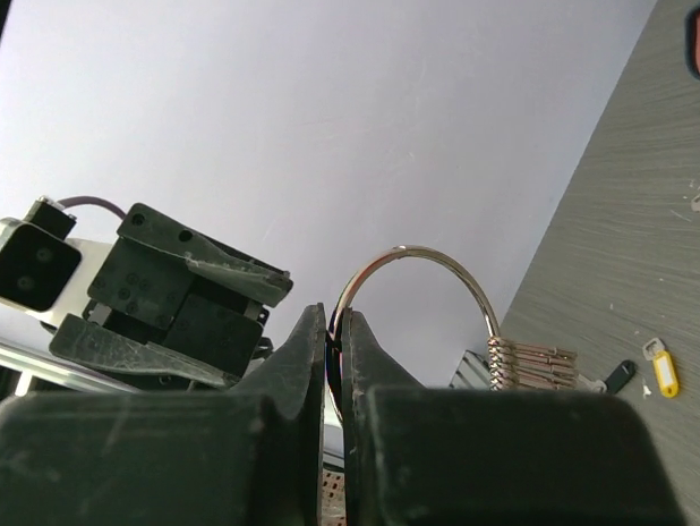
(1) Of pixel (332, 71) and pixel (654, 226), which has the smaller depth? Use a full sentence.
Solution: Depth-wise, of pixel (332, 71) and pixel (654, 226), the nearer is pixel (654, 226).
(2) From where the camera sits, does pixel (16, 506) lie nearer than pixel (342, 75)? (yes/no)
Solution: Yes
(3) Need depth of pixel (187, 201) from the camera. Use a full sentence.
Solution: Pixel (187, 201) lies at roughly 75.5 centimeters from the camera.
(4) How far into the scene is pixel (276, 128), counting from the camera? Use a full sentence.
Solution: In camera coordinates, pixel (276, 128) has a depth of 74.9 centimeters.
